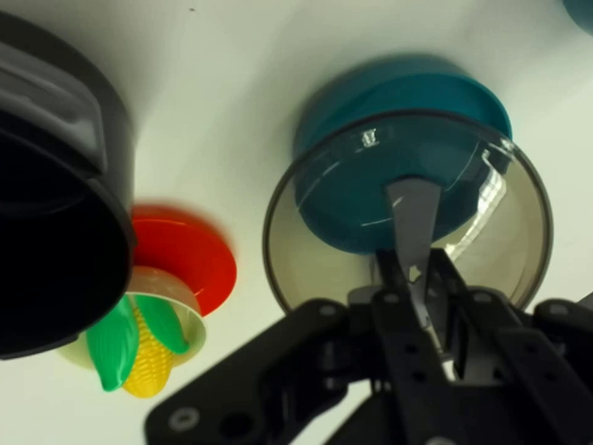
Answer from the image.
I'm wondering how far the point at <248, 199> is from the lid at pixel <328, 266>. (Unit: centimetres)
Approximately 8.2 centimetres.
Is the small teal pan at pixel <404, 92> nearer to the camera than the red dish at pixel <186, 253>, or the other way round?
The small teal pan.
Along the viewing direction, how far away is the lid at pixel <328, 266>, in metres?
Approximately 0.192 metres.
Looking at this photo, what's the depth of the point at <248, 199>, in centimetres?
Approximately 25.6 centimetres.
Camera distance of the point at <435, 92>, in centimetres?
Approximately 21.6 centimetres.
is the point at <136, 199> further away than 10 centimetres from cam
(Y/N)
Y.
